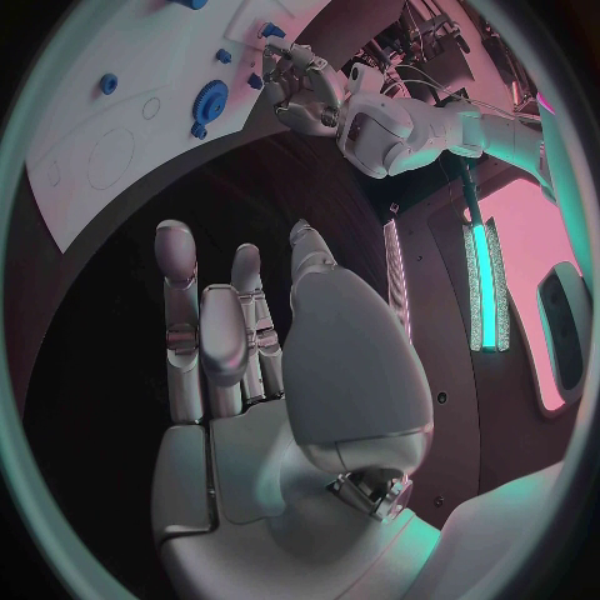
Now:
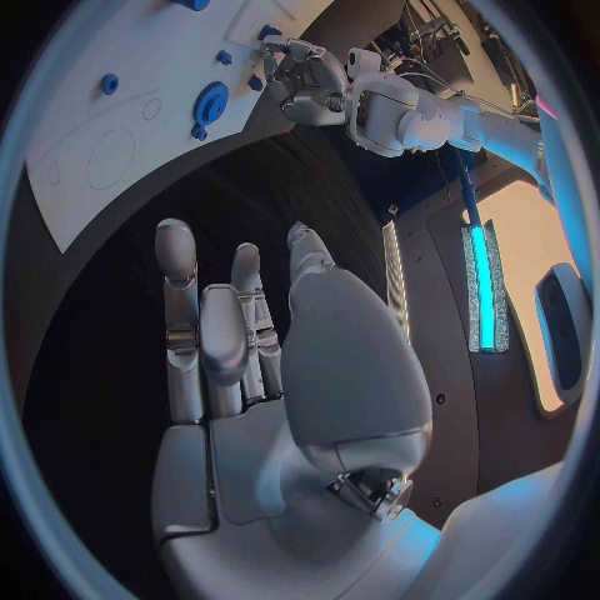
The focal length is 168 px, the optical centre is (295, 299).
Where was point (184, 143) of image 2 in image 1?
[184, 141]
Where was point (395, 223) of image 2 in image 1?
[396, 221]
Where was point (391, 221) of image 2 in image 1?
[393, 220]
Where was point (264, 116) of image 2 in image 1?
[264, 115]
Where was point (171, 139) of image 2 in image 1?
[171, 138]
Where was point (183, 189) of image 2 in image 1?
[183, 188]
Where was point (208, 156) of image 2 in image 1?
[208, 155]
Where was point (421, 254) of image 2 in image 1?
[422, 252]
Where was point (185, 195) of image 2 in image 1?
[185, 194]
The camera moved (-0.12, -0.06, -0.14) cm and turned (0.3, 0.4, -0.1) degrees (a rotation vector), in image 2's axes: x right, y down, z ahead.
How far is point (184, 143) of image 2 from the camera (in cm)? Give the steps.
Same point in image 1: (184, 141)
Lens distortion: too large to triangulate
Depth ≈ 19.1 cm
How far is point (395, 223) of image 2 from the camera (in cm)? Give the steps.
Same point in image 1: (396, 221)
Lens distortion: too large to triangulate
Depth ≈ 235.4 cm
